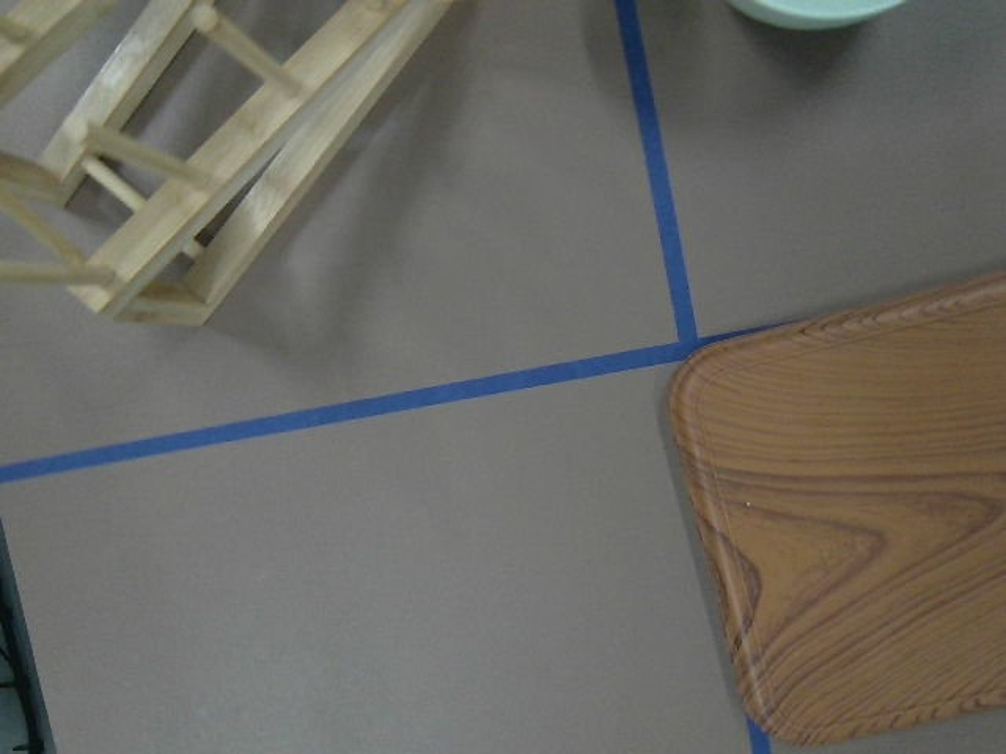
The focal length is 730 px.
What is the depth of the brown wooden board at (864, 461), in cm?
37.3
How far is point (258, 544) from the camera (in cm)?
40.5
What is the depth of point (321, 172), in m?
0.387
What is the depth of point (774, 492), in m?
0.369
